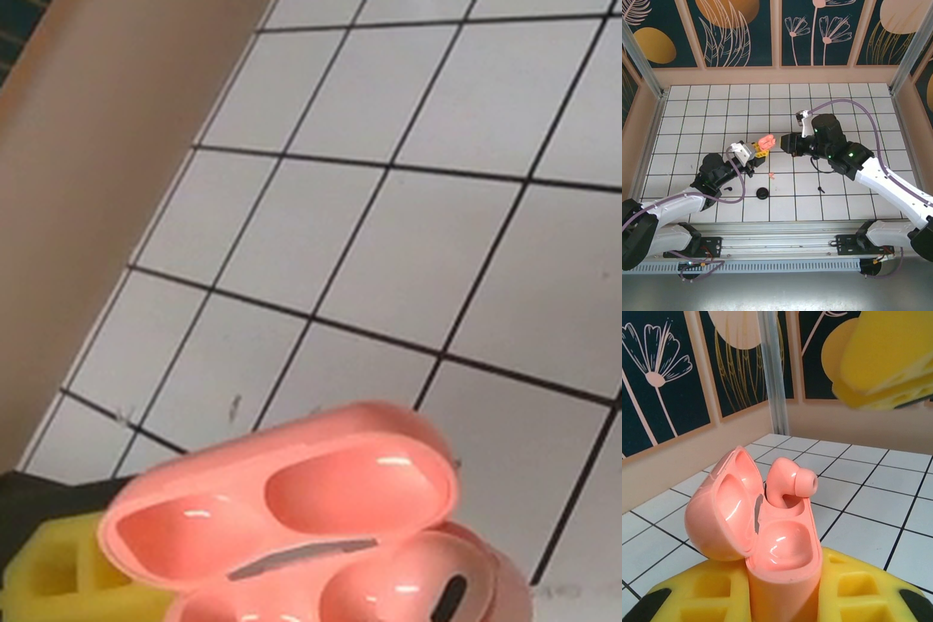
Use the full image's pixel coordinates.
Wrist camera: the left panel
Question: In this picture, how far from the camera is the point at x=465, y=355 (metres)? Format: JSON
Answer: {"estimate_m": 0.455}

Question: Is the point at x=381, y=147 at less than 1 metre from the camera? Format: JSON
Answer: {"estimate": true}

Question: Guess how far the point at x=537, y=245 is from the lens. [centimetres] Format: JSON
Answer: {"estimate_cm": 46.0}

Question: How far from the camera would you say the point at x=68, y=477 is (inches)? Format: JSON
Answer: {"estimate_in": 24.5}

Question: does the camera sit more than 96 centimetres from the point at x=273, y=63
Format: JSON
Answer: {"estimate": false}

